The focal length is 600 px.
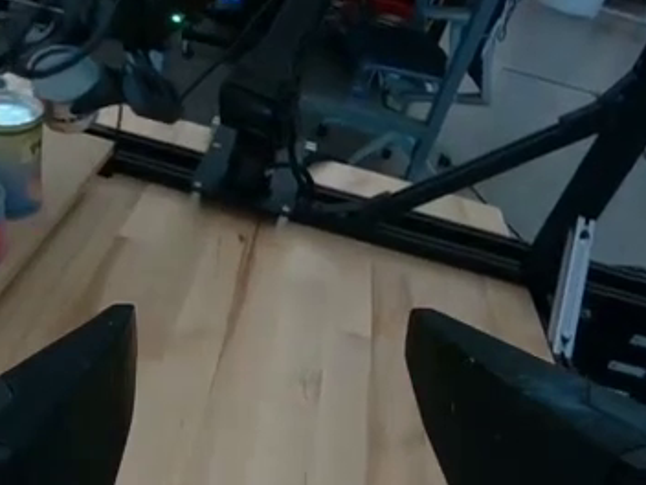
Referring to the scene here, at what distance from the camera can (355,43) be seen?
2755mm

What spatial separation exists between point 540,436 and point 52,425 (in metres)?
0.057

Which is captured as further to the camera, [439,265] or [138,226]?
[439,265]

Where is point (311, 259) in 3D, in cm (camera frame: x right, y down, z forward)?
(-1.6, 2.0, 68.5)

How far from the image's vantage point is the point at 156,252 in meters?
0.612

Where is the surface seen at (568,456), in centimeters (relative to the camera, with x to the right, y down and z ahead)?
(2.7, 2.4, 7.1)

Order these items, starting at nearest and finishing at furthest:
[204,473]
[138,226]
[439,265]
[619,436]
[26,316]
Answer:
1. [619,436]
2. [204,473]
3. [26,316]
4. [138,226]
5. [439,265]

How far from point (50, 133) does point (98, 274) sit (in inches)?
8.29

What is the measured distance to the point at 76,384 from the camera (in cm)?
7.0

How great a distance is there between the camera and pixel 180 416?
46.2cm

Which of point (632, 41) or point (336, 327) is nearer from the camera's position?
point (336, 327)

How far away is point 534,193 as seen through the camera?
2876 mm

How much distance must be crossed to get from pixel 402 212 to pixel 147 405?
0.391m

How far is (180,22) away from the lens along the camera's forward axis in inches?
18.62

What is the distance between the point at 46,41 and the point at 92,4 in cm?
5.5

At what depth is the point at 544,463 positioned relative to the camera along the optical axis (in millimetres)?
75

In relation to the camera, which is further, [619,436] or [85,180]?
[85,180]

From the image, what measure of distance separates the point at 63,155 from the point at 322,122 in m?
2.075

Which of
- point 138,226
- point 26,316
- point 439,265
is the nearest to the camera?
point 26,316

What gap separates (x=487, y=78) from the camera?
2.826m

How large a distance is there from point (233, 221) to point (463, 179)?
10.40 inches

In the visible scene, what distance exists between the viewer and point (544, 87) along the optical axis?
4.482 m

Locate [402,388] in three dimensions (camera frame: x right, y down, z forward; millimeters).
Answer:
(70, 133, 562)
